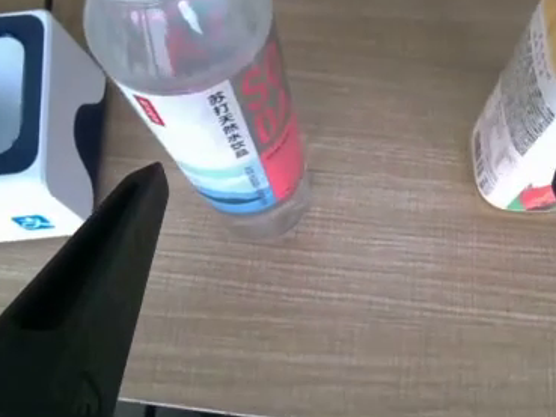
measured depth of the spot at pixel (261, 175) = 21 cm.
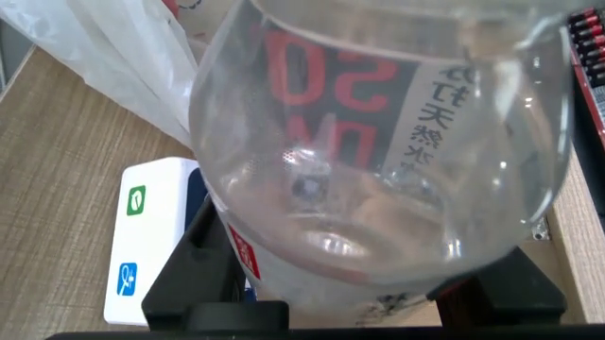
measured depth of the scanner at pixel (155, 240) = 17 cm.
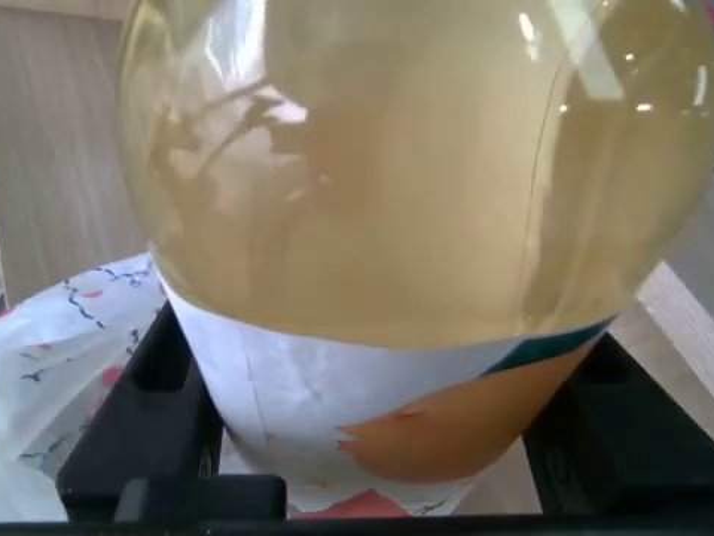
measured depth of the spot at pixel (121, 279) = 28 cm.
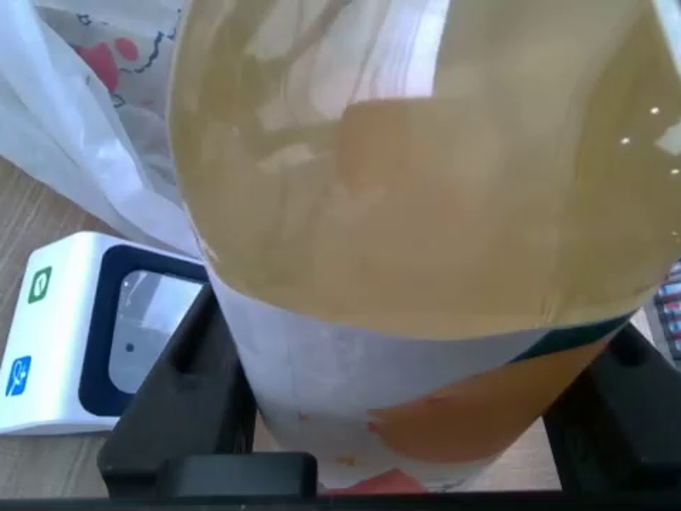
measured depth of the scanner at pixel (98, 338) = 22 cm.
